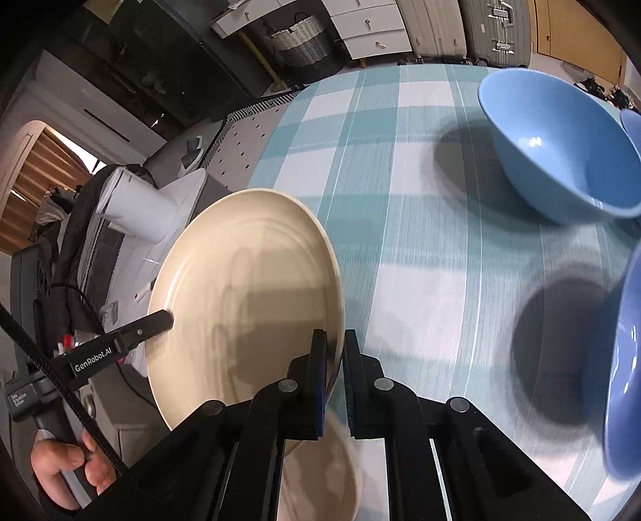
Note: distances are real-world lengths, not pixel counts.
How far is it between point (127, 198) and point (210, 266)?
50.6 cm

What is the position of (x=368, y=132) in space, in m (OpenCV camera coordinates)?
(0.045, -0.178, 0.261)

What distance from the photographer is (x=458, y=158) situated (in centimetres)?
20.7

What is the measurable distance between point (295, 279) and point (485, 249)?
0.508 ft

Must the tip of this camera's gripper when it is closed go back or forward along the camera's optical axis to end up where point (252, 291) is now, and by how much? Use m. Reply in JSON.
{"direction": "forward", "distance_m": 0.030}

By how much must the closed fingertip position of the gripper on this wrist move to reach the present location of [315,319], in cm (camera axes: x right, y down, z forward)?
(-1.0, -1.3, 0.7)

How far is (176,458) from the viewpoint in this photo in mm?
43

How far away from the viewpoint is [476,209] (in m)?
0.187

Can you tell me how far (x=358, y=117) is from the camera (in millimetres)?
277

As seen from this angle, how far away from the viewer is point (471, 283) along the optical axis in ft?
0.570

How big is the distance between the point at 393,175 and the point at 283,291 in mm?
166

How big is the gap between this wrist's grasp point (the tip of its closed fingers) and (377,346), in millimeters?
73

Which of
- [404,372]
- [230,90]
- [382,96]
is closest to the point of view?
[404,372]

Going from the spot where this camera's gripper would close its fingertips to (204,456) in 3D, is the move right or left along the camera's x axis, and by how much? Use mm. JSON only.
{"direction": "left", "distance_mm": 35}

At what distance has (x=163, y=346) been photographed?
6.43 inches

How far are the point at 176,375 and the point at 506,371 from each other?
0.256m

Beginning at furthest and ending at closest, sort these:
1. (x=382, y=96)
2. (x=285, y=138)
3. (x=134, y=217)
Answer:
1. (x=134, y=217)
2. (x=285, y=138)
3. (x=382, y=96)

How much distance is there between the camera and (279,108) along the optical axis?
1.182 metres

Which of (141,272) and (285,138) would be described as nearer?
(285,138)

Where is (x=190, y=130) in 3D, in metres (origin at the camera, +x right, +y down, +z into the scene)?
(-1.350, -1.393, 1.742)

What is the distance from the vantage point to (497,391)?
5.58 inches

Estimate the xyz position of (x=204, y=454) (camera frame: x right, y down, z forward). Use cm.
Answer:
(-3.4, 4.7, 4.6)

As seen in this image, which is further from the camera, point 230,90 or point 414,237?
point 230,90

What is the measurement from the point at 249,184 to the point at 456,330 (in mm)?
307

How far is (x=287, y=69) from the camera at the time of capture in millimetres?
1140

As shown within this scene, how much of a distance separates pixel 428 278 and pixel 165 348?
8.85 inches

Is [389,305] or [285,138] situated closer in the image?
[389,305]
